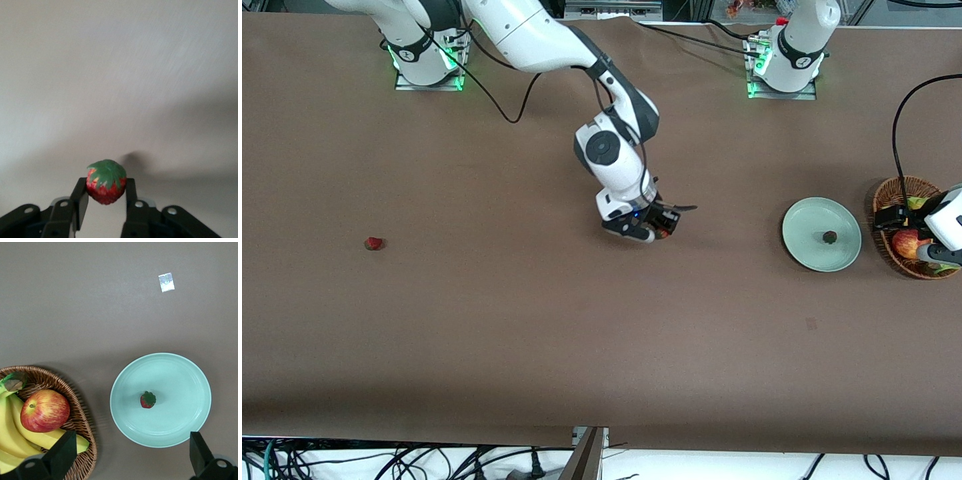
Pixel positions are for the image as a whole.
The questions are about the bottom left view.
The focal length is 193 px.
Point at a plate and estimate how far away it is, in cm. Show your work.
Pixel: (184, 386)
Edge pixels: (122, 432), (198, 367)
Span in the image = sqrt((198 - 122)^2 + (432 - 367)^2) = 100 px
True span: about 19.7 cm
Depth = focal length * true span / span in the image = 193 * 19.7 / 100 = 38.0 cm
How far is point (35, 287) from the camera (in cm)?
34.0
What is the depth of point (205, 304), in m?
0.360
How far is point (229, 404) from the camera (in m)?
0.406
